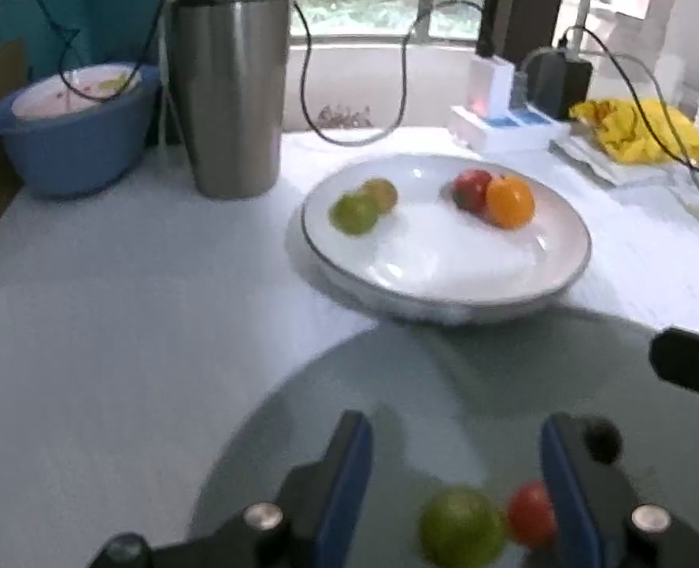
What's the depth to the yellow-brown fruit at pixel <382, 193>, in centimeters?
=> ~31.6 centimetres.
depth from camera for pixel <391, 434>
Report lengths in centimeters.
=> ~20.2 centimetres.
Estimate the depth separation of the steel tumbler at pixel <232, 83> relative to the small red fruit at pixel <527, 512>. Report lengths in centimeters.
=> ~15.1 centimetres.
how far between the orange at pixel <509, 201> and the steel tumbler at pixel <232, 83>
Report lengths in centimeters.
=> ~20.2 centimetres.
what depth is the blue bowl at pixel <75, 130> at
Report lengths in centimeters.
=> ~30.2 centimetres.
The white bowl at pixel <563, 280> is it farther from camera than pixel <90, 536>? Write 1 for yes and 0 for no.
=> 1
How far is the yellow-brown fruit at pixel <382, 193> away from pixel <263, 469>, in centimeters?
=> ~19.5 centimetres.
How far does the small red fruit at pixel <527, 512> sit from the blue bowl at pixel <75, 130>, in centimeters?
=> ~36.4 centimetres.
